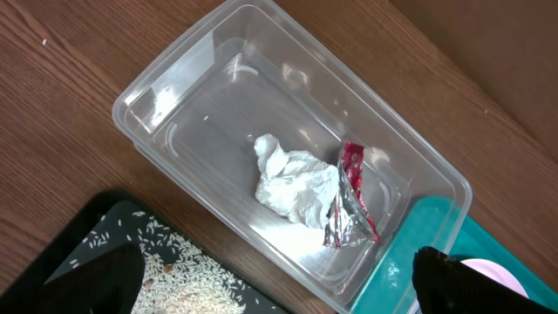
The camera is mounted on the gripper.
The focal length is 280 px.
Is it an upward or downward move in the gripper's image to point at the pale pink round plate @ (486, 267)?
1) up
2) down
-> 2
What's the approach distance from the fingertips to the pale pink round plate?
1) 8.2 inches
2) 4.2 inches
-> 1
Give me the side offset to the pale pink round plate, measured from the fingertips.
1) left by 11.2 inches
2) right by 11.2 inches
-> 2
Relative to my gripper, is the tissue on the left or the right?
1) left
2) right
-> 2
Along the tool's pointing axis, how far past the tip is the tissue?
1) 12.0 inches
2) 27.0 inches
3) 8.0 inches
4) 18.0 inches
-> 3
